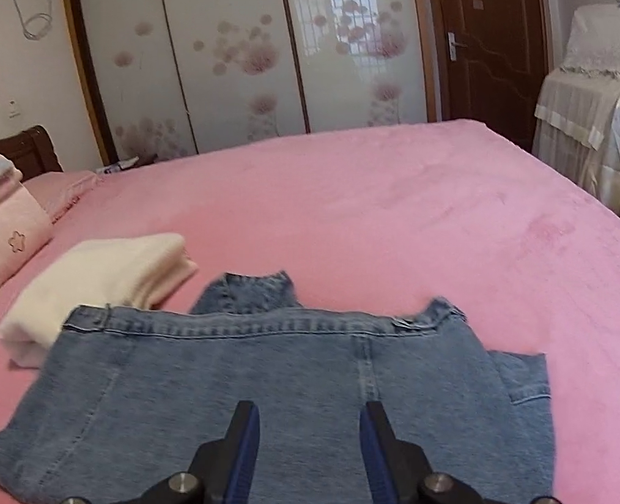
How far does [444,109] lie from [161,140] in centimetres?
198.2

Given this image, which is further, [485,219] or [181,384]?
[485,219]

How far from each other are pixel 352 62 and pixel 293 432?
202.1 cm

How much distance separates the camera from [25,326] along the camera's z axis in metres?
0.422

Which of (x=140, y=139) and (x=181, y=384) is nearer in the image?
(x=181, y=384)

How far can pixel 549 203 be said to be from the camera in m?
0.621

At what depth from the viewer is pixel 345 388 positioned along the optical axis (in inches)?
12.95

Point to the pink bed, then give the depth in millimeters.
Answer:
[582, 320], 347 millimeters

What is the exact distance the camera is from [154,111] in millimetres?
2118

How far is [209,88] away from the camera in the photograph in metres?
2.023

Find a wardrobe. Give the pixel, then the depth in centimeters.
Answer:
(246, 27), 182.5 centimeters

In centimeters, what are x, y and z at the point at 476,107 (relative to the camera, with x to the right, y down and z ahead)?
(123.1, -112.6, 247.5)

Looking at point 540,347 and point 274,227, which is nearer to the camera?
point 540,347

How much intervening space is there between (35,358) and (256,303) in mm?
363

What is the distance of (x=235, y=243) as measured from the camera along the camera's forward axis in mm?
670

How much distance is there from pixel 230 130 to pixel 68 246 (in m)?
1.450

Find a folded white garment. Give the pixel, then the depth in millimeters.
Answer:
(100, 284), 503 millimeters

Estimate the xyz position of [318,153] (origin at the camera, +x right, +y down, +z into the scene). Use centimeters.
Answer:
(2.8, -31.6, 116.3)

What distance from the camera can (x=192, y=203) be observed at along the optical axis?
935mm

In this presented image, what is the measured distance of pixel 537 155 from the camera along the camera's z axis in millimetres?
1686
